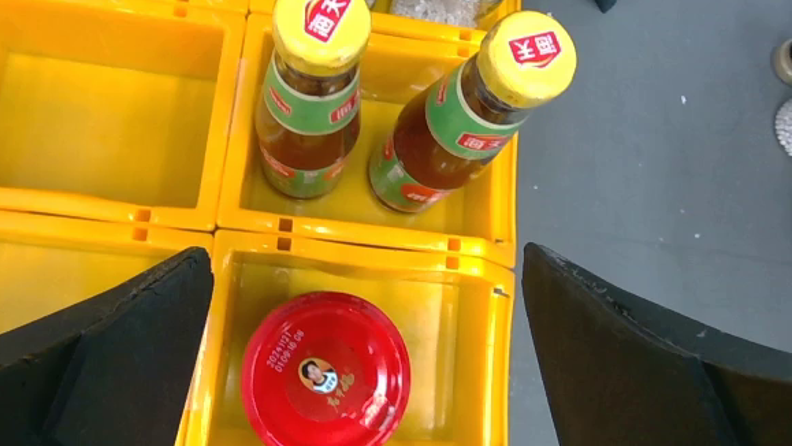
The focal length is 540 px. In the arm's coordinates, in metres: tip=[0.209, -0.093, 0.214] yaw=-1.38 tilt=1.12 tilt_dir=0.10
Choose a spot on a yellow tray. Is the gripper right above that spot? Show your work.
Yellow tray: at (81, 214)
Spot straight below the gripper: (312, 292)
Error right in the image ~ -0.119 m
Error up in the image ~ 0.033 m
Image right, in the arm's axes = (cos(yaw), sin(yaw)) = (cos(-1.38), sin(-1.38)) = (0.190, -0.982)
Image up, in the arm's axes = (-sin(yaw), cos(yaw)) = (0.982, 0.190)
Move = error right * image right + error up * image up = -0.119 * (0.190, -0.982) + 0.033 * (0.982, 0.190) = (0.010, 0.123) m
New position = tip + move = (0.209, -0.093) + (0.010, 0.123) = (0.219, 0.030) m
Length of the move = sqrt(0.010**2 + 0.123**2) = 0.123 m
Lined up (within 0.02 m)? 0.123 >= 0.02, so no
